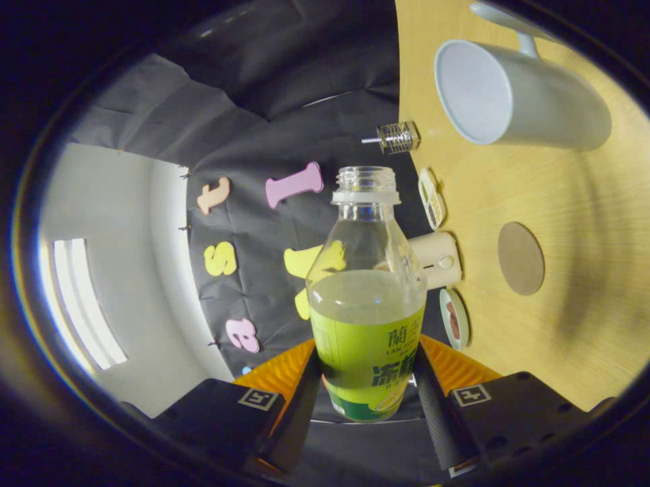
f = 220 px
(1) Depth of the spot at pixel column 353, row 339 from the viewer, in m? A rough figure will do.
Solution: 0.08 m
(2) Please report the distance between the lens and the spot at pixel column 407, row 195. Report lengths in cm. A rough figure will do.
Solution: 74 cm
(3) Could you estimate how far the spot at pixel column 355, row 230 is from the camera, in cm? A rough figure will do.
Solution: 9 cm
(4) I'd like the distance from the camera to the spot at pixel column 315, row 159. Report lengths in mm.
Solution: 893 mm
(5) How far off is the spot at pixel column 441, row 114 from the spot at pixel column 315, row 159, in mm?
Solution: 647 mm
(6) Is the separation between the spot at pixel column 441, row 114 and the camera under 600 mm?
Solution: yes
